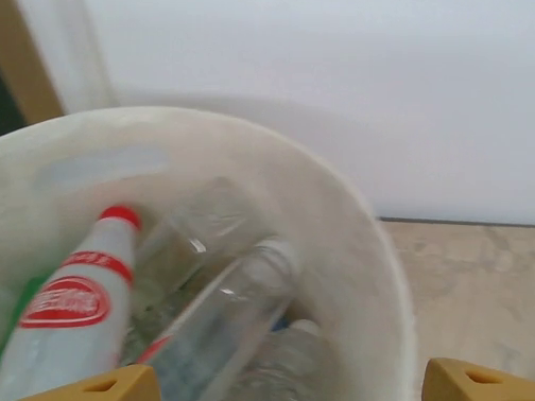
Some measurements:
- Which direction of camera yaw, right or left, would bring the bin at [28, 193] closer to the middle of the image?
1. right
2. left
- 2
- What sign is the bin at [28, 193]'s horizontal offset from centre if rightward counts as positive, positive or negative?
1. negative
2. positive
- 1
